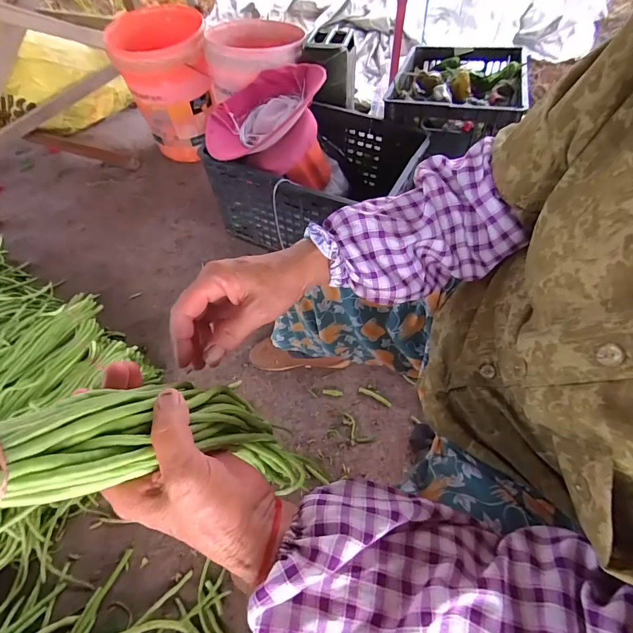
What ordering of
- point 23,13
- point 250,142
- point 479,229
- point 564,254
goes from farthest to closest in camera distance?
point 23,13
point 250,142
point 479,229
point 564,254

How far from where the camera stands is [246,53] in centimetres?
100.1

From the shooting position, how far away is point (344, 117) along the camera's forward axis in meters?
1.012

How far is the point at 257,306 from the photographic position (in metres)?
0.296

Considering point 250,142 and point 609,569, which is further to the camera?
point 250,142

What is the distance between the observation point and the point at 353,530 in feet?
0.700

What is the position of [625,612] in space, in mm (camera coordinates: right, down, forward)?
(154, 148, 185)

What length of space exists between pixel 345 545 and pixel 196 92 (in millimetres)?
1342

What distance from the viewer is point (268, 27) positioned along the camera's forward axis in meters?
1.182

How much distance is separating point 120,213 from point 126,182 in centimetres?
15.8

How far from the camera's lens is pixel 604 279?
21.0cm

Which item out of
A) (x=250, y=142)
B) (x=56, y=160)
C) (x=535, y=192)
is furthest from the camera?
(x=56, y=160)

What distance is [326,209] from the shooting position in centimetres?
85.4

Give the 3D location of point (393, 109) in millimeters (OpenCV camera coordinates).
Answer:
(209, -560, 1001)

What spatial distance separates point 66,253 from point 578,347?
1260 millimetres

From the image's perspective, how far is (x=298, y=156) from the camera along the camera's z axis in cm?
88.3

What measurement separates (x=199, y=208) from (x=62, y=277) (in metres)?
0.441

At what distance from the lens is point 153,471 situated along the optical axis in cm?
22.4

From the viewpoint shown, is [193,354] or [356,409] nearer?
[193,354]

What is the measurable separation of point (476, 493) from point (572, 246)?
21.0cm

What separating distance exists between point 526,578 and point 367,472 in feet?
1.655

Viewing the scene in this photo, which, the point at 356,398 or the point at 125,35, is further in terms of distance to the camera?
the point at 125,35

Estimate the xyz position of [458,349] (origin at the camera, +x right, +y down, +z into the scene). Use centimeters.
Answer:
(14.4, 3.3, 37.5)
